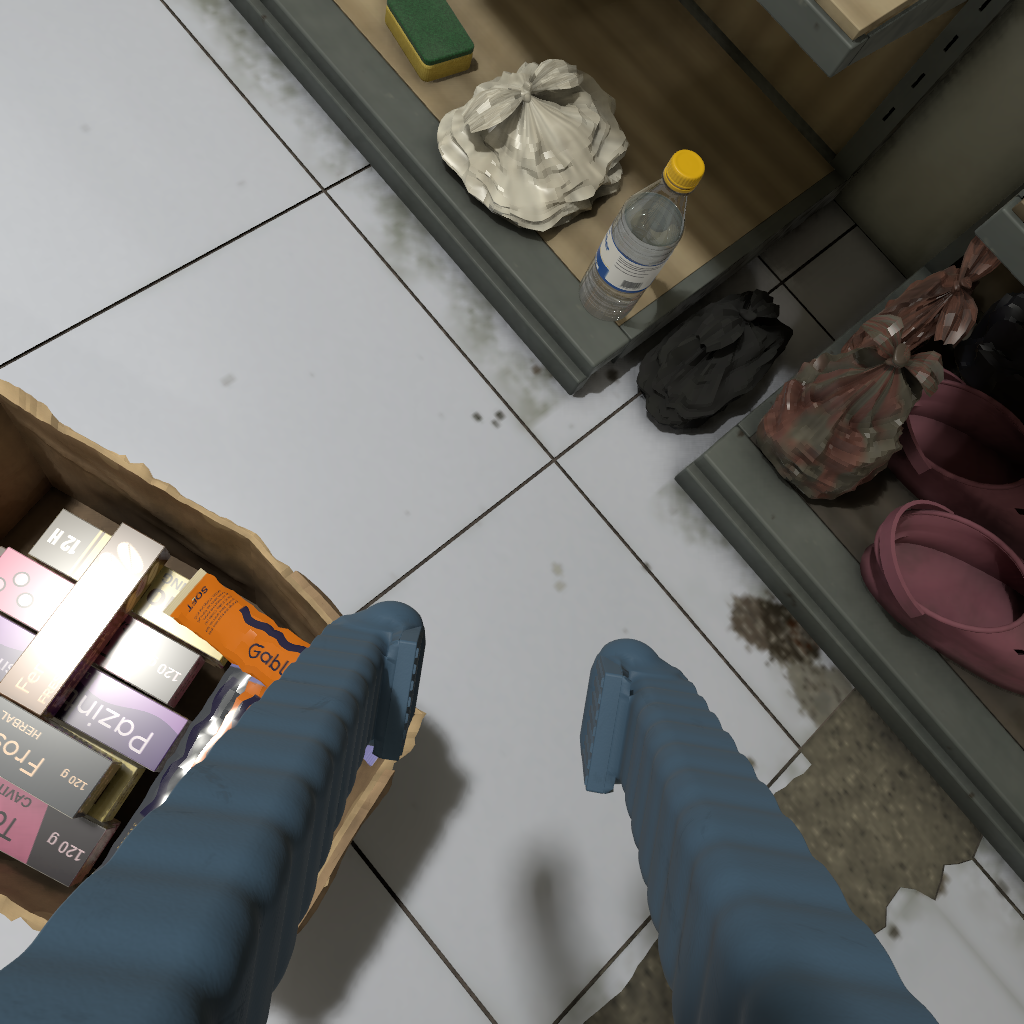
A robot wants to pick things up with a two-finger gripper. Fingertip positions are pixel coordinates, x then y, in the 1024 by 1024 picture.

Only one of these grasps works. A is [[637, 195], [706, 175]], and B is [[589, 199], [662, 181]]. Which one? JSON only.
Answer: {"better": "A", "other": "finger_hits_object"}

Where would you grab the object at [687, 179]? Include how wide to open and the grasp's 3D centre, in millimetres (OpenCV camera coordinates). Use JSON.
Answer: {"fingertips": [[648, 171], [698, 204]], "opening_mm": 53, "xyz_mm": [143, -287, 753]}

